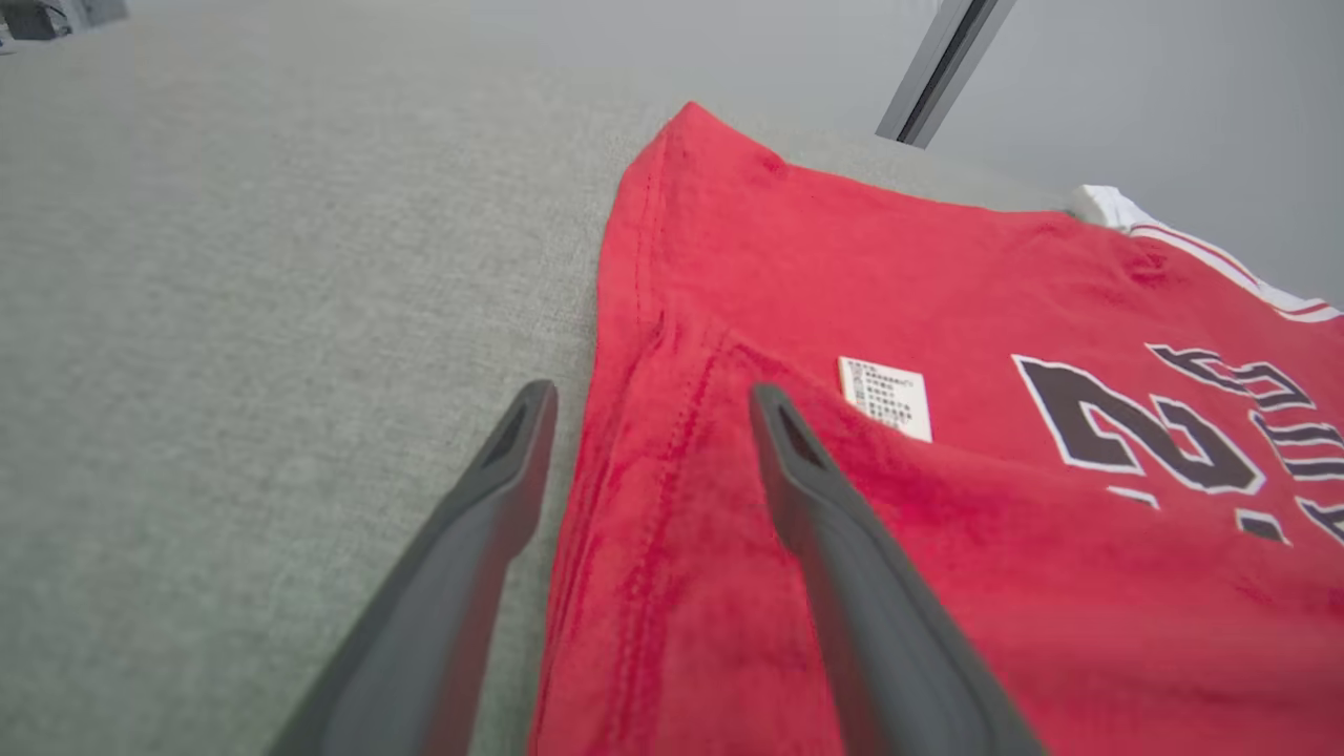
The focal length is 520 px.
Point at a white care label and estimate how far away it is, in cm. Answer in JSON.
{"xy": [884, 390], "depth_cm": 16.0}
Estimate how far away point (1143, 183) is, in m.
0.628
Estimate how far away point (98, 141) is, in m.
0.171
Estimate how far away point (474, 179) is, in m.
0.192
